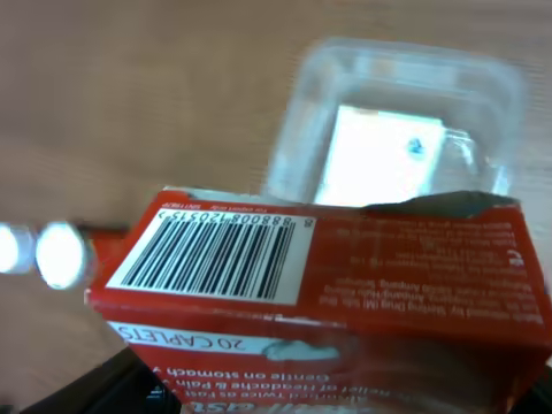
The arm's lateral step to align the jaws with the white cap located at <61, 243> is 164 mm left.
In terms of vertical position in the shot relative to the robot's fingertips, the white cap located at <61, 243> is further up.
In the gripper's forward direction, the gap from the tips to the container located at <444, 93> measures 249 mm.
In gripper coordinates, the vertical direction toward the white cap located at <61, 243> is down.
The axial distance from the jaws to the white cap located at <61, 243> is 130 mm.
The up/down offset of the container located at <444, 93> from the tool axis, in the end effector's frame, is 27 mm up.
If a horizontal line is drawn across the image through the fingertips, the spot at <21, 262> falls above it.
